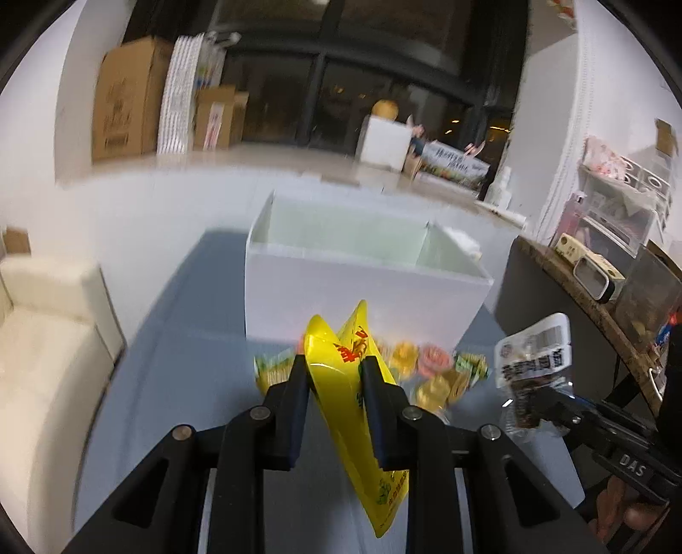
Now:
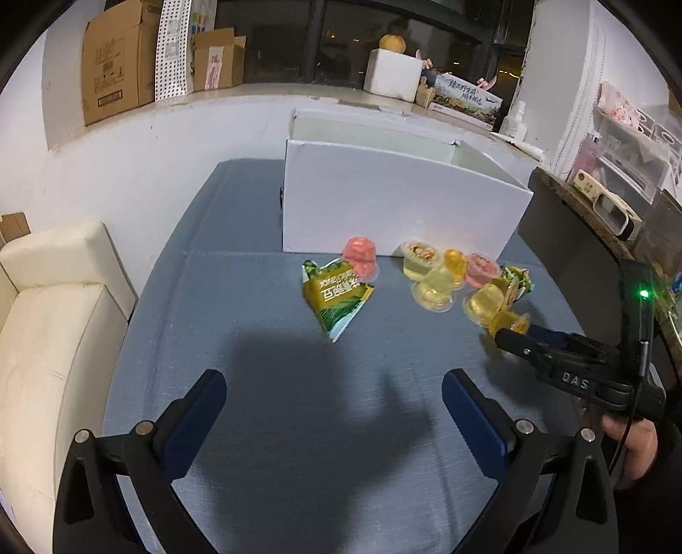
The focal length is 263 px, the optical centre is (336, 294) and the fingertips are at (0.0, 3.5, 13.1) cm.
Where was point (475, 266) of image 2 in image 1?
[426, 358]
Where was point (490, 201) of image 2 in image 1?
[446, 295]
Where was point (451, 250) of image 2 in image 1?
[402, 344]
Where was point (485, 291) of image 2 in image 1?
[433, 383]
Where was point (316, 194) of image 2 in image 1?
[273, 295]
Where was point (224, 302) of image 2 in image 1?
[190, 382]
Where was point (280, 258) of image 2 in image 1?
[243, 344]
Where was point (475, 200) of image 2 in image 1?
[428, 298]
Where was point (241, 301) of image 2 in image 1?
[205, 383]
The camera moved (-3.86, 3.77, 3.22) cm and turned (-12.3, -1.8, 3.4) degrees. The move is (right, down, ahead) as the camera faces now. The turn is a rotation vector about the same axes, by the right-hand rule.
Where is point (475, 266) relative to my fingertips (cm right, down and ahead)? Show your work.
Match in image 1: (426, 358)
Lens distortion: too large to triangulate
Depth by eye ≈ 26.2 cm
Right of the camera ≈ 15.4 cm
Down from the camera ≈ -3.2 cm
Offset = (right, down, depth) - fingertips = (15.4, -3.2, 26.2) - (0.0, 3.5, 13.1) = (15.4, -6.7, 13.1) cm
Would closing now pinch that exact spot? no
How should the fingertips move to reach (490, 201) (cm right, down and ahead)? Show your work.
Match in image 1: (446, 295)
Lens distortion: too large to triangulate
Depth by eye ≈ 24.3 cm
Right of the camera ≈ 17.2 cm
Down from the camera ≈ -10.4 cm
Offset = (right, down, depth) - fingertips = (17.2, -10.4, 24.3) - (0.0, 3.5, 13.1) = (17.2, -13.9, 11.2) cm
Would closing now pinch that exact spot? no
